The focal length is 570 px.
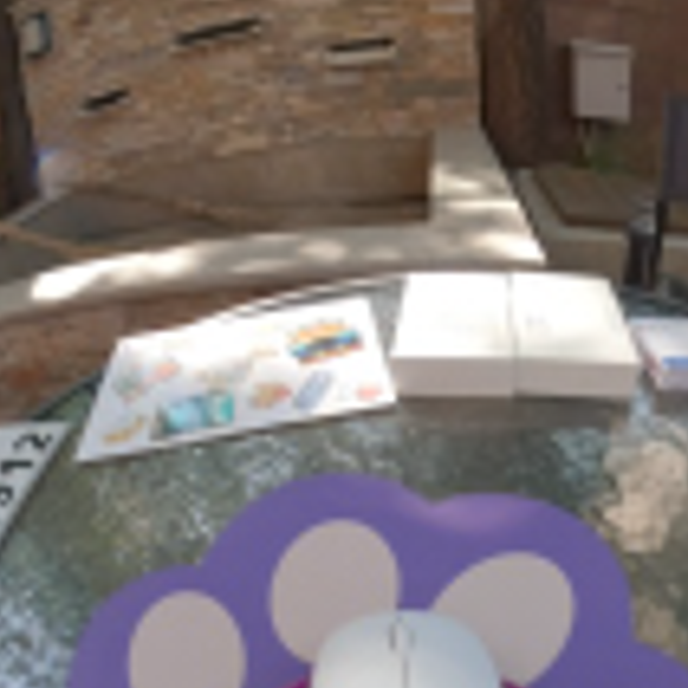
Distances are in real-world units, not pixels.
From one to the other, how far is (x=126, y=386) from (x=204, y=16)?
2.936 m

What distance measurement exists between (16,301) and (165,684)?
158.1cm

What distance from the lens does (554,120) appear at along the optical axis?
282.5 centimetres

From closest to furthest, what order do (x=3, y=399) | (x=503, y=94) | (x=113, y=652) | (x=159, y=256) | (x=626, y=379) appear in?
(x=113, y=652) < (x=626, y=379) < (x=159, y=256) < (x=3, y=399) < (x=503, y=94)

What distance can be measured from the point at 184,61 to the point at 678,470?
3172 mm

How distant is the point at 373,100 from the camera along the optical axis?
2768 millimetres

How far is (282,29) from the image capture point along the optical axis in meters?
2.618

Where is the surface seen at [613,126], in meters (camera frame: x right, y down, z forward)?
(1.444, -1.322, 2.798)

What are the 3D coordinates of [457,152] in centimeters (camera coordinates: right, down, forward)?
(42.4, -78.3, 215.2)

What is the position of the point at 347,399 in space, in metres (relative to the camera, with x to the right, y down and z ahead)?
(0.002, 0.033, 0.351)

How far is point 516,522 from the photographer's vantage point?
0.822ft

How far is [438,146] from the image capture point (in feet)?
7.465

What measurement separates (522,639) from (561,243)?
6.371 feet

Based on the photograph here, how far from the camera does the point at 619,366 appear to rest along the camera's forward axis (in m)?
0.314

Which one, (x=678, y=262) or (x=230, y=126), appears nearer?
(x=678, y=262)

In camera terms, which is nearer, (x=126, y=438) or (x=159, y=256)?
(x=126, y=438)

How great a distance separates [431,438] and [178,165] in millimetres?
3105

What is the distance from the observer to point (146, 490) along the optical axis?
12.07 inches

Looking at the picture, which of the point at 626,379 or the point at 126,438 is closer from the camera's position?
the point at 626,379

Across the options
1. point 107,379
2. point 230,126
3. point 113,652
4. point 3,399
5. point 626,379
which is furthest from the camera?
point 230,126

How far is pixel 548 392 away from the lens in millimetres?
329

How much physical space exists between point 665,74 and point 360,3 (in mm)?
1686

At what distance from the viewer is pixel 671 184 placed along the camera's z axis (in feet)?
3.609
